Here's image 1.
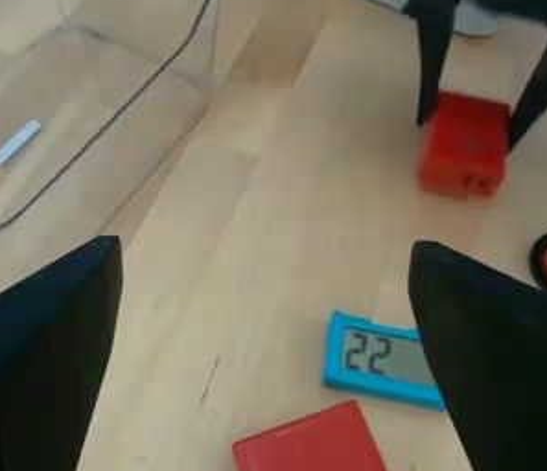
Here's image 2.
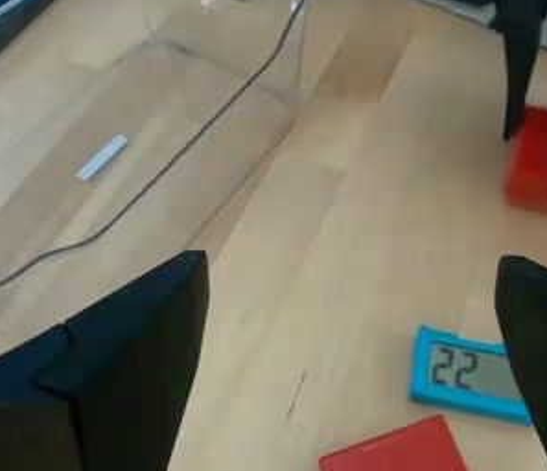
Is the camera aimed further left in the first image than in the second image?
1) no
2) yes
1) no
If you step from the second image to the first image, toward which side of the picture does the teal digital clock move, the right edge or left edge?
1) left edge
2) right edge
1) left edge
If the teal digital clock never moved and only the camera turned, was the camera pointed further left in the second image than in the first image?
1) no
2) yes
2) yes
